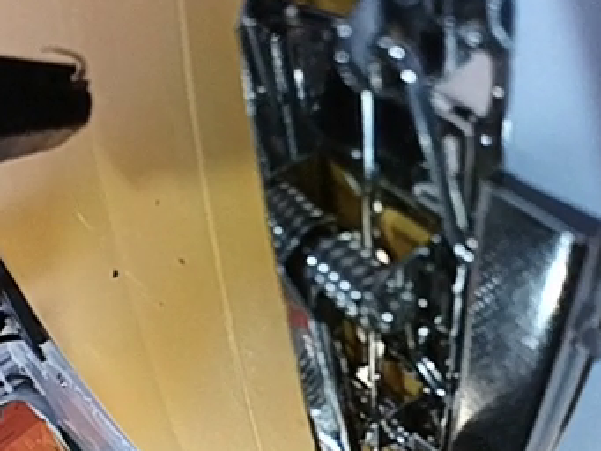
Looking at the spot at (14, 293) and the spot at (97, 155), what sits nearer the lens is the spot at (97, 155).
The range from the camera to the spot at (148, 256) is 116 mm.
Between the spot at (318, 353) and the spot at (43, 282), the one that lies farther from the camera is the spot at (43, 282).
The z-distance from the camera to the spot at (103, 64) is 91 mm.
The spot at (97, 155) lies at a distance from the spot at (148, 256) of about 22 mm.
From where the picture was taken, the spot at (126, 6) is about 77 mm away.
